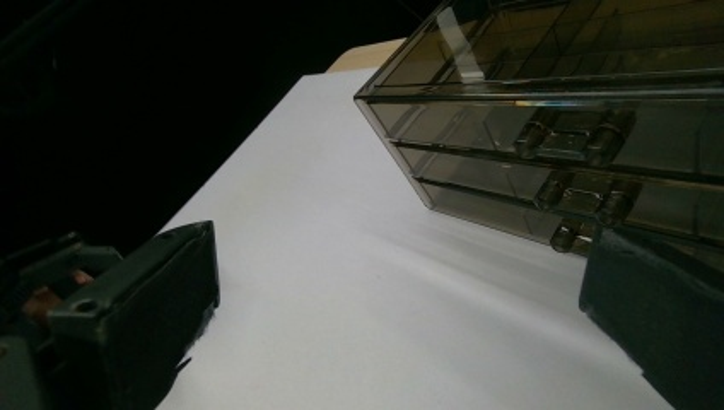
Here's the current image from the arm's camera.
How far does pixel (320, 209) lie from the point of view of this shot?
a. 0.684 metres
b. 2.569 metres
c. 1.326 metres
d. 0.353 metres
d. 0.353 metres
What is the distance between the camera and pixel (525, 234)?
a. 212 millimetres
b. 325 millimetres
a. 212 millimetres
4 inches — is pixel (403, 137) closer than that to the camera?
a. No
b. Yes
a. No
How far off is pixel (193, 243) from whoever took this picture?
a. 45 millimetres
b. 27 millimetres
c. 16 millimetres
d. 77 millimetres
d. 77 millimetres
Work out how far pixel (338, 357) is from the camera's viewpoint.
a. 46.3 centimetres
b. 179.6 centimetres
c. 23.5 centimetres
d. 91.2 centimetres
c. 23.5 centimetres
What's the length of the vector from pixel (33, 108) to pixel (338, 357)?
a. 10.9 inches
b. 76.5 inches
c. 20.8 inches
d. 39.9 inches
d. 39.9 inches
